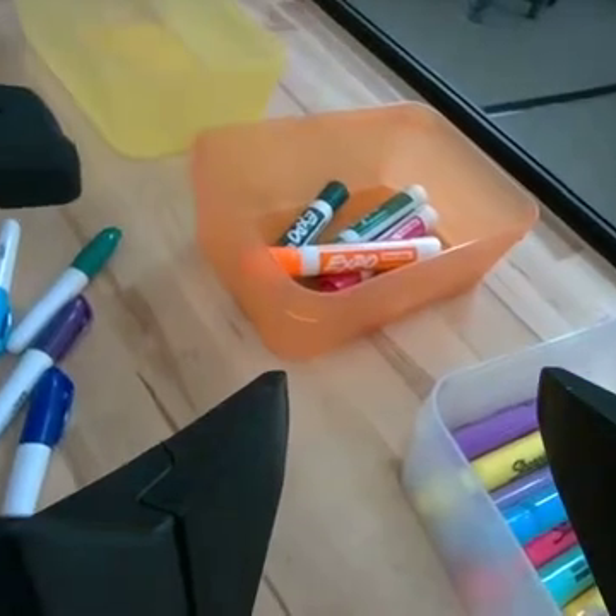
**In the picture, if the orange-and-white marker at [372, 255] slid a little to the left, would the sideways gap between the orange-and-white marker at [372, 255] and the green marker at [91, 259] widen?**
no

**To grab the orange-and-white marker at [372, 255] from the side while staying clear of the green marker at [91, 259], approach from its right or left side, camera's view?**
right

